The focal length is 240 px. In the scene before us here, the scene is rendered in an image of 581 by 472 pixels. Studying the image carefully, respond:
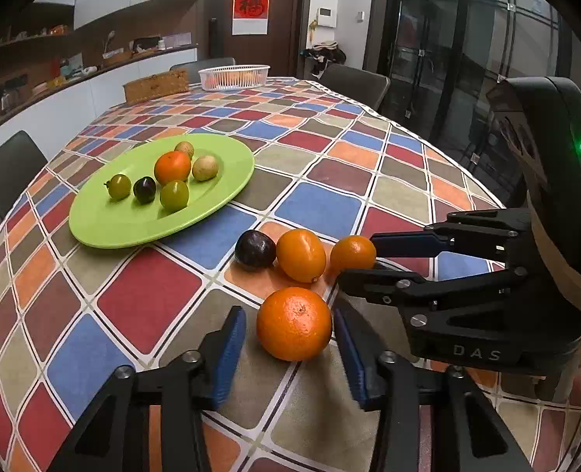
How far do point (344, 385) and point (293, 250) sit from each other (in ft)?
0.287

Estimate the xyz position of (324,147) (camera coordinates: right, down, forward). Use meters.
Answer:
(0.049, -0.128, 0.329)

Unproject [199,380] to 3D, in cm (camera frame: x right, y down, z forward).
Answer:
(-3.1, 4.8, 6.6)

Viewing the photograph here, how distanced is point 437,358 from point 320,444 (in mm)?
74

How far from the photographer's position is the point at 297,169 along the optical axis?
0.897 feet

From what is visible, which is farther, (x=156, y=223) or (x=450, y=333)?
(x=156, y=223)

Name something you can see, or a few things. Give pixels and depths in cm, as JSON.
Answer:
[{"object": "green plate", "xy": [137, 228], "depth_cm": 17.0}]

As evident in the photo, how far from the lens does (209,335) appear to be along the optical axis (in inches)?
3.60

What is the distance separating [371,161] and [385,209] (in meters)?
0.113

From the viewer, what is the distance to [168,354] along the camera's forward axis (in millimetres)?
116

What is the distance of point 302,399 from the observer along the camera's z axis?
10.6 cm

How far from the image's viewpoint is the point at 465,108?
923mm

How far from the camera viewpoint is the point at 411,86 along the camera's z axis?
1301 mm

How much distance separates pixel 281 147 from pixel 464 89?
1327 mm

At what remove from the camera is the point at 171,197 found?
0.186m

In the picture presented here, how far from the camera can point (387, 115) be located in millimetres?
1655

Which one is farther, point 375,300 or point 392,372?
point 375,300

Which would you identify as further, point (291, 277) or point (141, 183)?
point (141, 183)
